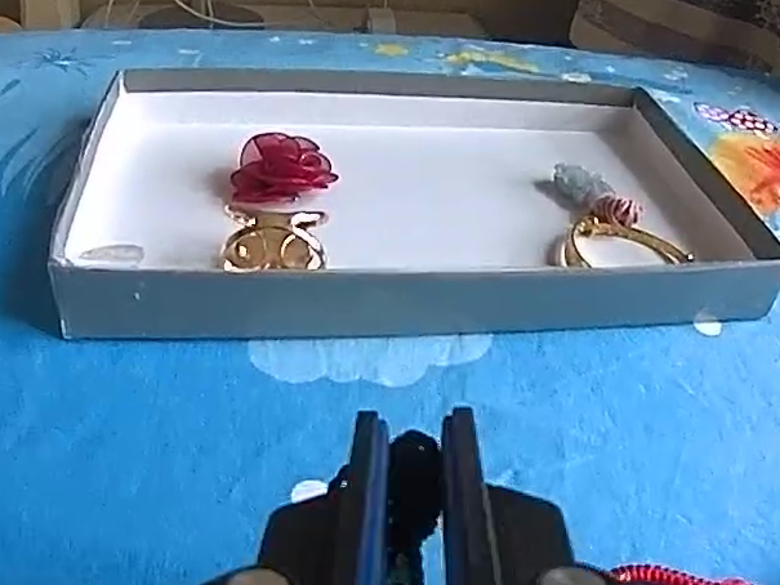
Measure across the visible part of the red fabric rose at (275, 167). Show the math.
Actual span ≈ 4.3 cm
Edges: (233, 171), (329, 163)
Span in pixels = √((329 − 233)² + (171 − 163)²) = 96 px
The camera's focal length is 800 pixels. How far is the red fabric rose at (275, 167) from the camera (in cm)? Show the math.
Distance = focal length × actual span ÷ span in pixels = 800 × 4.3 ÷ 96 = 35.8 cm
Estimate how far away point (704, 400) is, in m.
0.286
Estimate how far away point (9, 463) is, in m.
0.222
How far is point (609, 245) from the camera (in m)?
0.357
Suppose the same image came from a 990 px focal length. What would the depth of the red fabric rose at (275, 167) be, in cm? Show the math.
Distance = focal length × actual span ÷ span in pixels = 990 × 4.3 ÷ 96 = 44.3 cm
